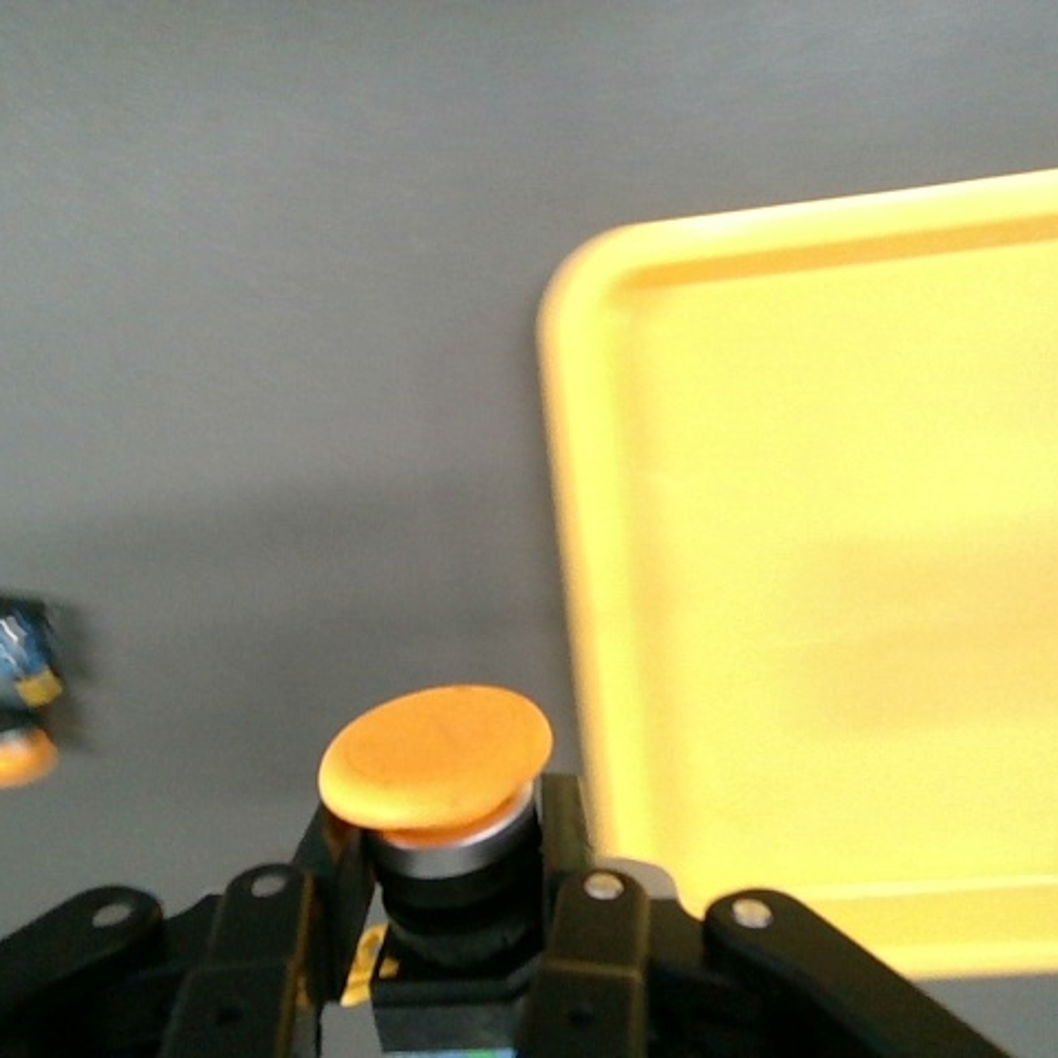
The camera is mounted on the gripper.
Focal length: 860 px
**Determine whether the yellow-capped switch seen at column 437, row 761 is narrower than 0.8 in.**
nope

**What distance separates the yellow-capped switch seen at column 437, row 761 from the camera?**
14.1 cm

